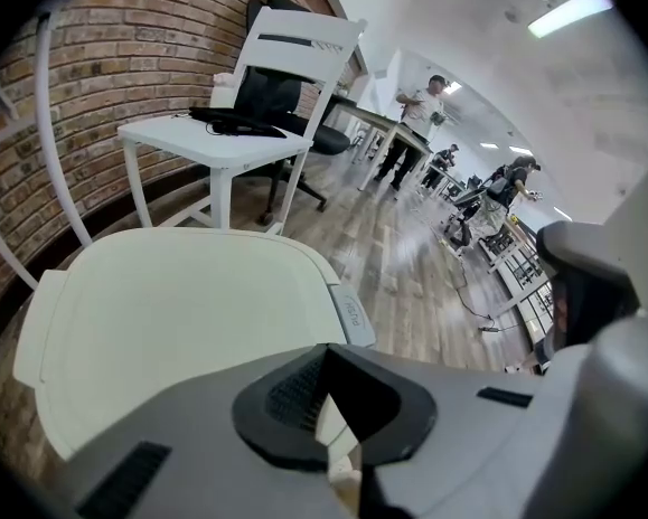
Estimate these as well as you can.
**Camera distance of the spot at <371, 308>, in cm? Return JSON.**
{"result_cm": 68.5}

**How far off is the spot at <424, 179> from whoever took this picture, in cm? Return JSON.**
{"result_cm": 429.1}

**Looking at this photo, what's the depth of the spot at <428, 358>, in cm? Return JSON.**
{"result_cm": 61.7}

